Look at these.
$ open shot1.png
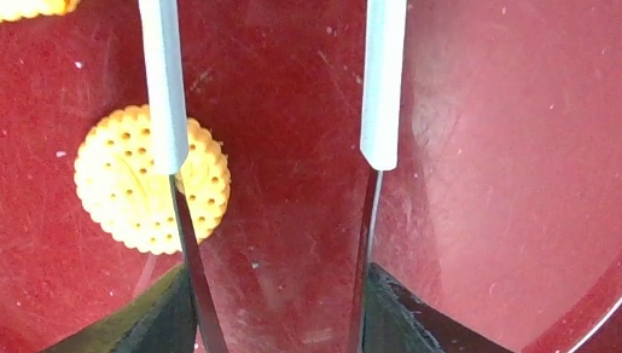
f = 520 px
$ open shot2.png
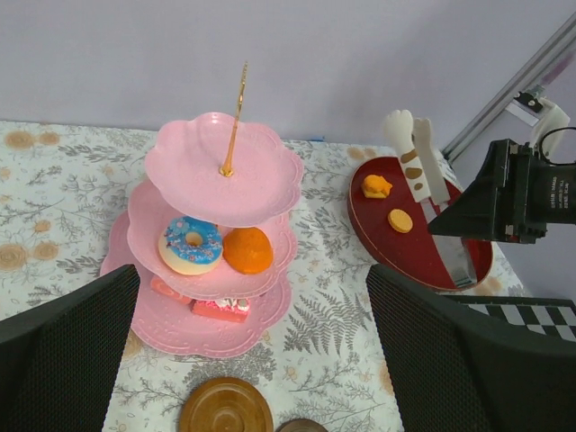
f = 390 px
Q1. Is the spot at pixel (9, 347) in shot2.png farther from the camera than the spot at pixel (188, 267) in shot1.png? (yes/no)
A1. No.

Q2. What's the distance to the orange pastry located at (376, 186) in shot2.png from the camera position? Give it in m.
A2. 0.743 metres.

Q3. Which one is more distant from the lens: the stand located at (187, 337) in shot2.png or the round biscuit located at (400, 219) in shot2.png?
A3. The round biscuit.

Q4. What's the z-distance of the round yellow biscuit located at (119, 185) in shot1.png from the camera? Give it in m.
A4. 0.158 metres.

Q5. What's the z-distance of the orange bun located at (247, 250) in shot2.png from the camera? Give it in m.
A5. 0.436 metres.

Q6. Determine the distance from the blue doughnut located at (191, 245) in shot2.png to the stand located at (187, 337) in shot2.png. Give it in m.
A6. 0.140 metres.

